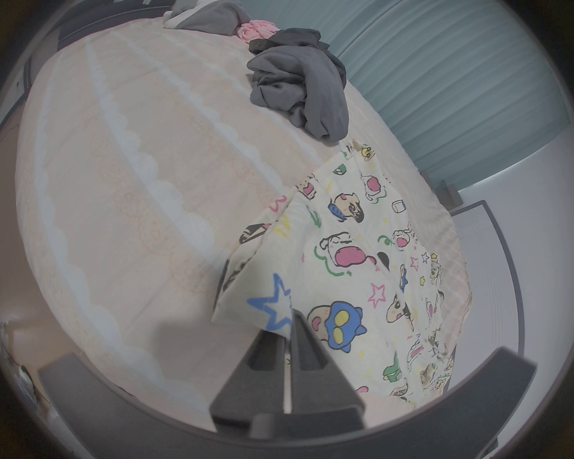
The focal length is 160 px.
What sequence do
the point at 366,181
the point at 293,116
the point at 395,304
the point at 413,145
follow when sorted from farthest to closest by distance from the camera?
the point at 413,145, the point at 366,181, the point at 293,116, the point at 395,304

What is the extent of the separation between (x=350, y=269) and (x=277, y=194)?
8.8 cm

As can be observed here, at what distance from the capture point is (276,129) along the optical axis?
159 mm

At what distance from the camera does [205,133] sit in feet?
0.356

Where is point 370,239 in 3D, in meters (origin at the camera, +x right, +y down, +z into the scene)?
(0.091, 0.010, 0.156)

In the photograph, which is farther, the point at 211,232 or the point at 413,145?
the point at 413,145

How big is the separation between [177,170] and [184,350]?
11.3 centimetres

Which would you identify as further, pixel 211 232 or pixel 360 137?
pixel 360 137

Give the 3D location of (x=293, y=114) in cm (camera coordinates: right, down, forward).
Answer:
(1.0, -15.3, 17.7)

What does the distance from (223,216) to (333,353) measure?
4.96 inches

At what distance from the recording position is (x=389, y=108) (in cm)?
95.7

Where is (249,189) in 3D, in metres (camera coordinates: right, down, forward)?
(-0.028, -0.031, 0.115)

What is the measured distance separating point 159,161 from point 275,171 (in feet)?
0.308

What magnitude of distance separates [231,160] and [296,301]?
116 millimetres

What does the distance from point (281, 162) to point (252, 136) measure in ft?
0.129

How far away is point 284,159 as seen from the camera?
0.147 metres

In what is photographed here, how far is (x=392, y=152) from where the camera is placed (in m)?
0.500

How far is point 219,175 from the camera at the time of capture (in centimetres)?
10.4

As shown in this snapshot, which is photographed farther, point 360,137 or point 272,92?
point 360,137

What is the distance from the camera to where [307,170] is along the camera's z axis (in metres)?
0.159

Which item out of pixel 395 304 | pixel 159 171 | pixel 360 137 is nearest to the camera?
pixel 159 171

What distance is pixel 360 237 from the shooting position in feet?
0.483

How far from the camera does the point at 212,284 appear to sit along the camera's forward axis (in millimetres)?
82
